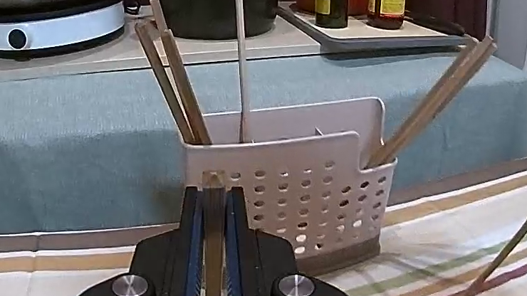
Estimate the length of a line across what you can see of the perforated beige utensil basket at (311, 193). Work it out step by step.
True span ≈ 13.6 cm
Edges: (283, 107), (299, 256)
Apparent span = √((299 − 283)² + (256 − 107)²) = 150 px
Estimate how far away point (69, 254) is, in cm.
40.8
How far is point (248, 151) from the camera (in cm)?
32.0
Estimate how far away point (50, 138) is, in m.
0.527
